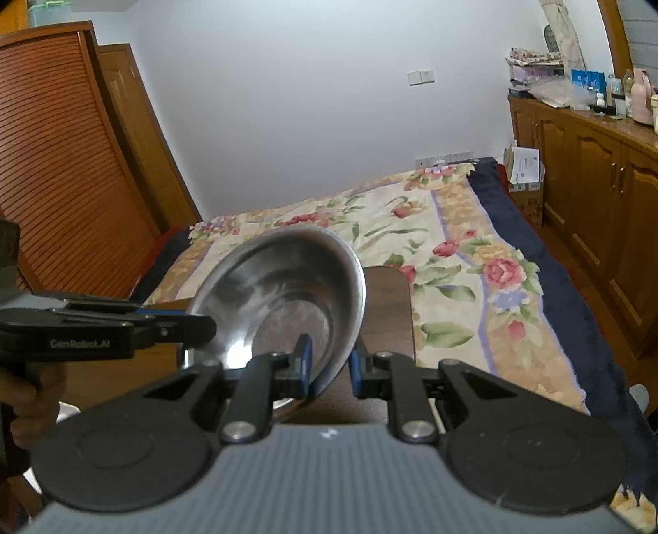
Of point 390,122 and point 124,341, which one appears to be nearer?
point 124,341

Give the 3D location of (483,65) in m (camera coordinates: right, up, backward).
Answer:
(0.935, 1.284, -1.388)

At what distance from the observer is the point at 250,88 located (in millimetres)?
1694

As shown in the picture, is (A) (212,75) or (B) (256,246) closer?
(B) (256,246)

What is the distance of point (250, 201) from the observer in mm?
2210

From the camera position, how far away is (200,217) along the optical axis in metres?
2.264

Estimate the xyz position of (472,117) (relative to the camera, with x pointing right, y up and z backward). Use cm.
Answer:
(89.6, 98.9, -161.7)

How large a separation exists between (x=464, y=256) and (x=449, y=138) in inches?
53.55

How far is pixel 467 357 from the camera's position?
497mm

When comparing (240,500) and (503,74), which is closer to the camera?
(240,500)

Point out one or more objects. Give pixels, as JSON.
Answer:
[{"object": "slatted wardrobe", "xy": [62, 164]}]

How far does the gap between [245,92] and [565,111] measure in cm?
187.7

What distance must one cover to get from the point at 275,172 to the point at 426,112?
1.107 metres

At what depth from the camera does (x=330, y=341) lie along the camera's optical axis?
145 millimetres

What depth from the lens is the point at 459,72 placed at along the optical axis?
1.461 meters

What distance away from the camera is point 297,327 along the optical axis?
0.165 metres

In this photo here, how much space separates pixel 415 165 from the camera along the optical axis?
1887 mm

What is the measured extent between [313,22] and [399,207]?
1.395 metres
